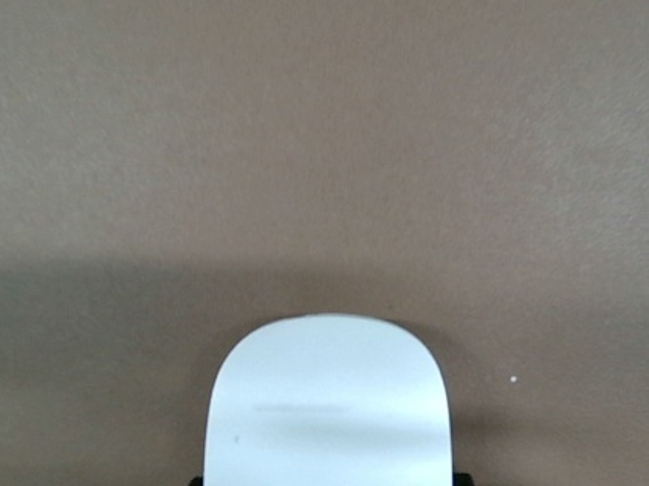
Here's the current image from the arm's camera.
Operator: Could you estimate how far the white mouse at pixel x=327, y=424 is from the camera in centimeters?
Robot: about 13.9 cm
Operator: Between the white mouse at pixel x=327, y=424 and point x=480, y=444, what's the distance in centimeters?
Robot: about 4.4 cm
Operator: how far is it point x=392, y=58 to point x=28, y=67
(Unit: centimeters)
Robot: about 9.4 cm
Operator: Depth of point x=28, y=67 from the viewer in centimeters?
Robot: about 16.4 cm
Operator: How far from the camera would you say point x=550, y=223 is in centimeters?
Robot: about 15.1 cm
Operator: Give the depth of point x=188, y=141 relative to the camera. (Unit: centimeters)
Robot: about 16.0 cm
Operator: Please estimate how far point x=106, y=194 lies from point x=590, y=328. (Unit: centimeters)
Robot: about 13.1 cm
